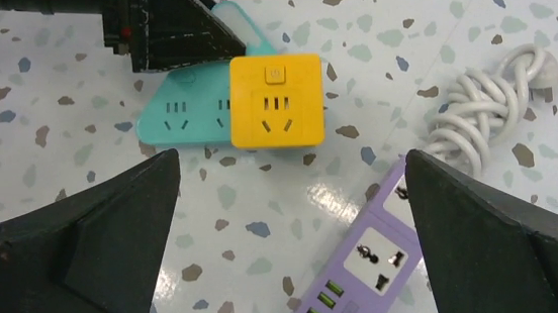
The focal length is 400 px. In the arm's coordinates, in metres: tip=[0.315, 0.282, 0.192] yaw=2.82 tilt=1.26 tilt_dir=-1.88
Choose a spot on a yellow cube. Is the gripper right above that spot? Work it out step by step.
Yellow cube: at (277, 90)
Spot straight below the gripper: (302, 217)
Offset right in the image ~ -0.013 m
Offset up in the image ~ 0.066 m
Image right, in the arm's axes = (cos(yaw), sin(yaw)) = (cos(2.82), sin(2.82)) = (-0.949, 0.316)
Image up, in the arm's axes = (-sin(yaw), cos(yaw)) = (-0.316, -0.949)
Move = offset right * image right + offset up * image up = -0.013 * (-0.949, 0.316) + 0.066 * (-0.316, -0.949) = (-0.009, -0.067) m
New position = tip + move = (0.315, 0.282) + (-0.009, -0.067) = (0.306, 0.215) m
Distance to move = sqrt((-0.009)**2 + (-0.067)**2) = 0.068 m
Lined up (within 0.02 m)? 0.068 >= 0.02, so no
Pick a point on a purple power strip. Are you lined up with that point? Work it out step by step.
Purple power strip: at (342, 310)
Spot straight below the gripper: (302, 217)
Offset right in the image ~ 0.027 m
Offset up in the image ~ -0.065 m
Image right, in the arm's axes = (cos(yaw), sin(yaw)) = (cos(2.82), sin(2.82)) = (-0.949, 0.316)
Image up, in the arm's axes = (-sin(yaw), cos(yaw)) = (-0.316, -0.949)
Move = offset right * image right + offset up * image up = 0.027 * (-0.949, 0.316) + (-0.065) * (-0.316, -0.949) = (-0.005, 0.070) m
New position = tip + move = (0.315, 0.282) + (-0.005, 0.070) = (0.310, 0.352) m
Distance to move = sqrt((-0.005)**2 + 0.070**2) = 0.070 m
Lined up (within 0.02 m)? 0.070 >= 0.02, so no
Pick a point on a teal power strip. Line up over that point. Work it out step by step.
Teal power strip: at (187, 111)
Spot straight below the gripper: (302, 217)
Offset right in the image ~ -0.088 m
Offset up in the image ~ 0.077 m
Image right, in the arm's axes = (cos(yaw), sin(yaw)) = (cos(2.82), sin(2.82)) = (-0.949, 0.316)
Image up, in the arm's axes = (-sin(yaw), cos(yaw)) = (-0.316, -0.949)
Move = offset right * image right + offset up * image up = -0.088 * (-0.949, 0.316) + 0.077 * (-0.316, -0.949) = (0.059, -0.101) m
New position = tip + move = (0.315, 0.282) + (0.059, -0.101) = (0.374, 0.181) m
Distance to move = sqrt(0.059**2 + (-0.101)**2) = 0.117 m
Lined up before the move (within 0.02 m)? 0.117 >= 0.02, so no
